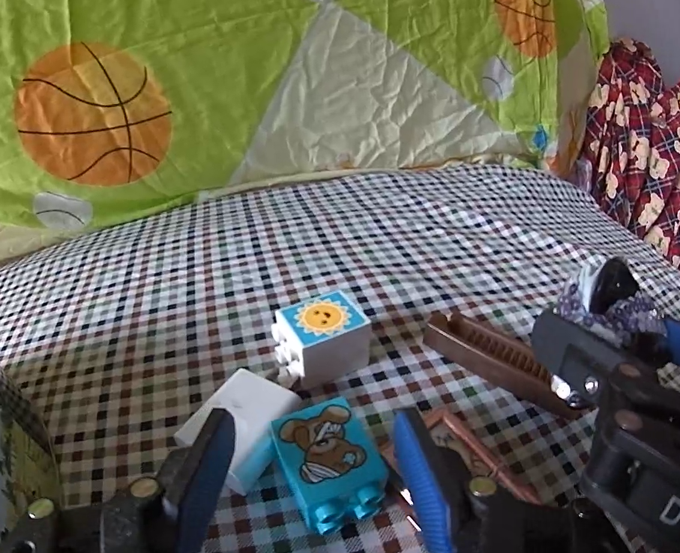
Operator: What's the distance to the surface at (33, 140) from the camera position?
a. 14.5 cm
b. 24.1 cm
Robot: b.
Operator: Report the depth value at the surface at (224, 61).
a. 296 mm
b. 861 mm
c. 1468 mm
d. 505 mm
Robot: a.
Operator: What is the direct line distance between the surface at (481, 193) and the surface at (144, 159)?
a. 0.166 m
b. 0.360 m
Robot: b.
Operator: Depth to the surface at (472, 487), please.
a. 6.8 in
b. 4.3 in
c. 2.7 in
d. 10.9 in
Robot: c.
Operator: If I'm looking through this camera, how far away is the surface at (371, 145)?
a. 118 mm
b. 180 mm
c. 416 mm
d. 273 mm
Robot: c.
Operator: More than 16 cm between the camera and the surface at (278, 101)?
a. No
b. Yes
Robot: b.
